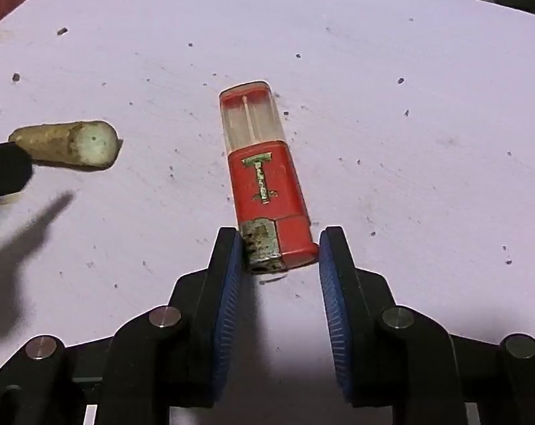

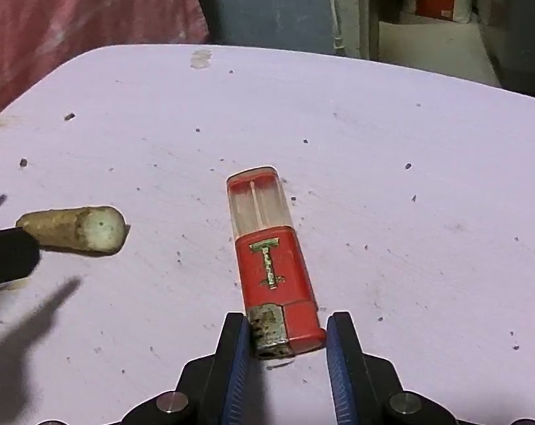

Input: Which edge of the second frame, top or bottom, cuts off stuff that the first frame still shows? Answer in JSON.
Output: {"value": "bottom"}
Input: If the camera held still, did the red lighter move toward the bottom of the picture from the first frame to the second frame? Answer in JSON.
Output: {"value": "yes"}
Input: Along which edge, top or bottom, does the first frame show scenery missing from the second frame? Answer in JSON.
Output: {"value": "bottom"}
